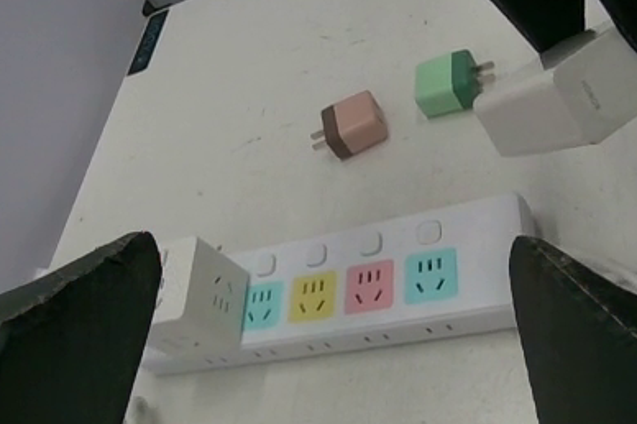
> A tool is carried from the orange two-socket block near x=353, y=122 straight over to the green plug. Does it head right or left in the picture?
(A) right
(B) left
(A)
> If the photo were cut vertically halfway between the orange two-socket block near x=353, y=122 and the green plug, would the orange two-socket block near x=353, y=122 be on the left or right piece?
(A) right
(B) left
(B)
